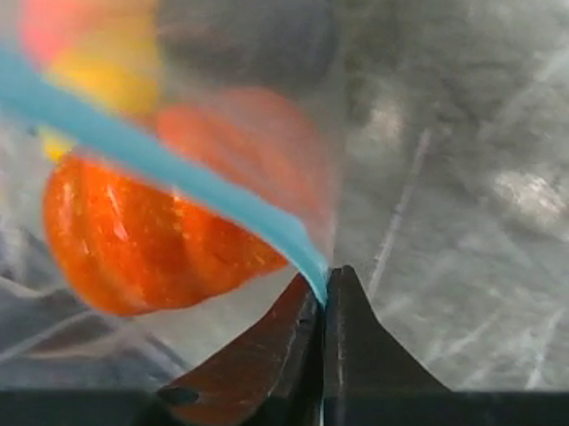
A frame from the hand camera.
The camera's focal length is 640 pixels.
Query: depth from camera for pixel <436, 327>
Result: Pixel <436, 327> appears at a camera distance of 0.271 m.
Query: hey which is further back, pixel <517, 418> or pixel <538, 342>
Result: Given pixel <517, 418> and pixel <538, 342>, the farther one from the lens is pixel <538, 342>.
Query: From the camera's point of view, is pixel <299, 402> or pixel <490, 72> farther away?
Result: Of pixel <490, 72> and pixel <299, 402>, the more remote from the camera is pixel <490, 72>.
Query: Work out how far pixel <501, 111> is from the camera's viewpoint.
Result: Pixel <501, 111> lies at roughly 0.234 m from the camera.
Query: Estimate depth: pixel <399, 155>.
Result: The estimated depth of pixel <399, 155> from the camera is 0.266 m.
Query: what is distance between pixel <436, 327> and pixel <490, 72>
Result: From pixel <436, 327> to pixel <490, 72> it is 0.110 m.
